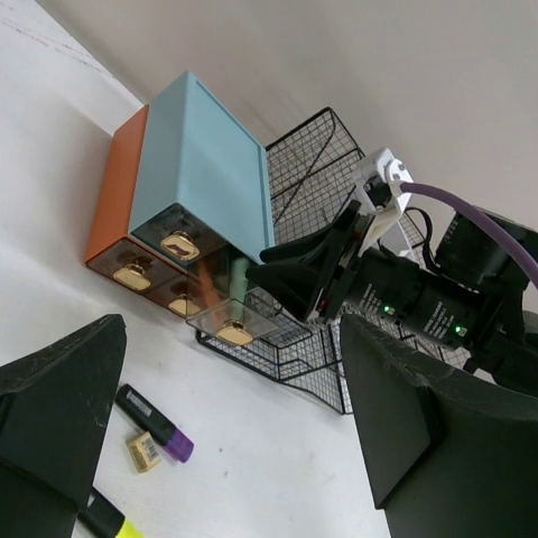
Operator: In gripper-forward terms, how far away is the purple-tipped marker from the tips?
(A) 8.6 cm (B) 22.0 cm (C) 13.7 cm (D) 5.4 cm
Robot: (A) 8.6 cm
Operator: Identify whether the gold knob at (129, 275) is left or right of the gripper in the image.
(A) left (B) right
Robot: (A) left
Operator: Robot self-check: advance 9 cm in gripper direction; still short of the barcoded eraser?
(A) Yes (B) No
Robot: (B) No
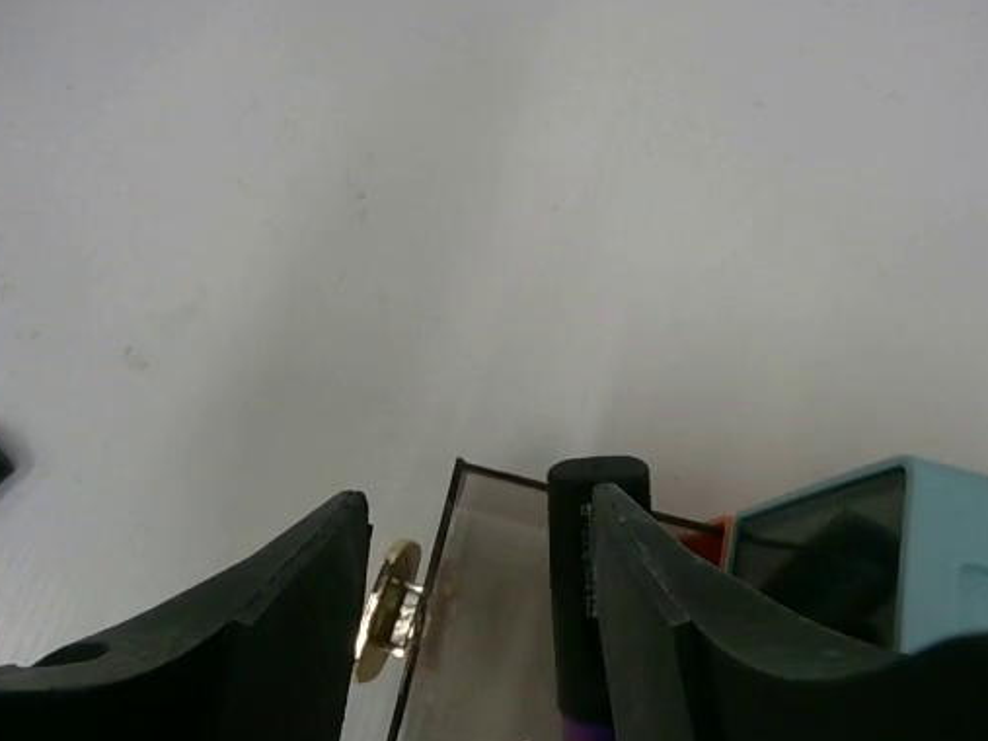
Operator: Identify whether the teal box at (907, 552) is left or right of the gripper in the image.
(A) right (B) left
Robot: (A) right
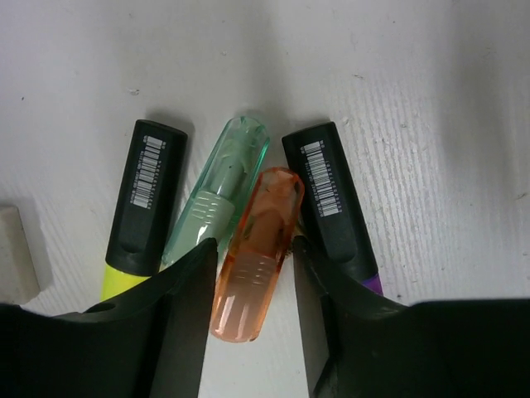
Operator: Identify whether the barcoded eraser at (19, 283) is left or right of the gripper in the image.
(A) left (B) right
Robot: (A) left
